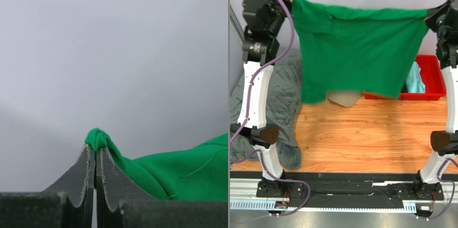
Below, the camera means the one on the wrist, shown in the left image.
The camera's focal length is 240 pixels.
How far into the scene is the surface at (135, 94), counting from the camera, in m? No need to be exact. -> 0.44 m
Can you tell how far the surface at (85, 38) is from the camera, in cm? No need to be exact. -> 38 cm
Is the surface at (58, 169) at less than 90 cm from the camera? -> Yep
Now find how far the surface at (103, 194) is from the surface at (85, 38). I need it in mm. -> 340 mm
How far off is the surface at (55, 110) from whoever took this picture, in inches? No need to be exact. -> 17 in
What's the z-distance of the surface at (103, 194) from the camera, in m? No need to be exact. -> 0.08 m
